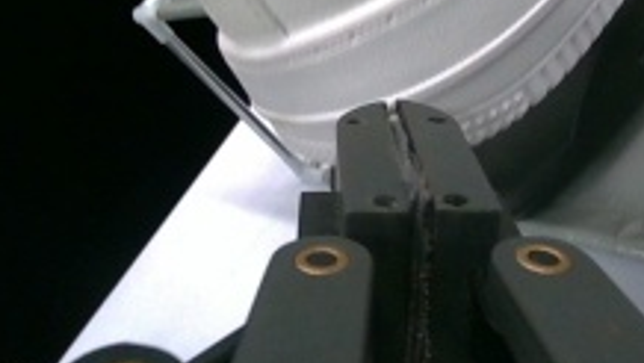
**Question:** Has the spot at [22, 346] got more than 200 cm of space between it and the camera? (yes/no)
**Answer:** no

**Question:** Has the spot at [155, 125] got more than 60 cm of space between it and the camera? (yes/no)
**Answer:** yes

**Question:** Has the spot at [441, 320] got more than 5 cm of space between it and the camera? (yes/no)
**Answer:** yes

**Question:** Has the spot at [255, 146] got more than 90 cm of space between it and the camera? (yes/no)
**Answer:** no

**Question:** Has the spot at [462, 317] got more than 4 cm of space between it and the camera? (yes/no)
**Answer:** yes

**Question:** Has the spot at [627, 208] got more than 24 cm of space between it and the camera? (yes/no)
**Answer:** yes

